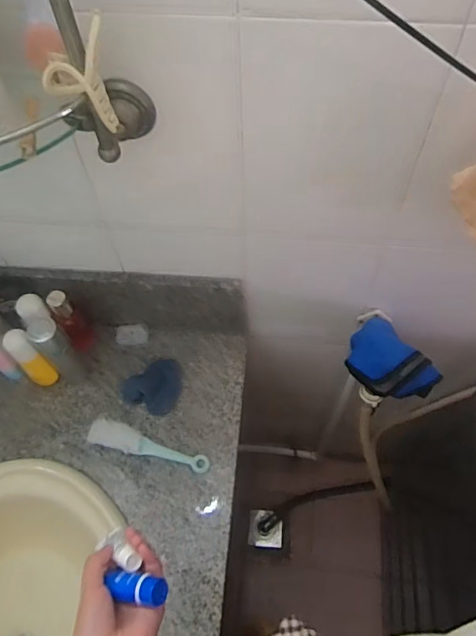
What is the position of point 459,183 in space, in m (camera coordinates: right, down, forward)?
(0.234, -0.142, 0.514)

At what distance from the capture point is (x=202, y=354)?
930 mm

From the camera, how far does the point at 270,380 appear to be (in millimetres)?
1379

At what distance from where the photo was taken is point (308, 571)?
4.816 feet

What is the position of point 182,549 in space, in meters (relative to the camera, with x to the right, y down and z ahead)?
(-0.082, 0.344, 0.731)

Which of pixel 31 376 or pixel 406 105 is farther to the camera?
pixel 31 376

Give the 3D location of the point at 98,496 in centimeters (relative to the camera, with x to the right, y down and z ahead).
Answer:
(-22.2, 28.4, 78.2)

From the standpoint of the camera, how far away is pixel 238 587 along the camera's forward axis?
56.91 inches

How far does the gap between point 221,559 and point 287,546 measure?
849 mm

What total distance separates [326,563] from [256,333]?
3.051 feet

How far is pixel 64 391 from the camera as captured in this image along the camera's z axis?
34.77 inches

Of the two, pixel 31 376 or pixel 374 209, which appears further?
pixel 31 376

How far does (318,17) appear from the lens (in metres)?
0.451

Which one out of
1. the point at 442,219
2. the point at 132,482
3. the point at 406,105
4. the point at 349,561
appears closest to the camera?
the point at 406,105

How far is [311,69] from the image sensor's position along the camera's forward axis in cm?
49.3

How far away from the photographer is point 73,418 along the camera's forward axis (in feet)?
2.804

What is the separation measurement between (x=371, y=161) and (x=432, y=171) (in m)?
0.071

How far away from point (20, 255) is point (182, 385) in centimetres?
35.2

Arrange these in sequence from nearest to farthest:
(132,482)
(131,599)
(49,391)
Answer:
(131,599) → (132,482) → (49,391)

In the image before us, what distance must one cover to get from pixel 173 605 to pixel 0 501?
1.055 ft

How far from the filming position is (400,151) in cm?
55.3

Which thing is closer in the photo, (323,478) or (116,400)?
(116,400)

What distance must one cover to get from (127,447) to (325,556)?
0.947 metres
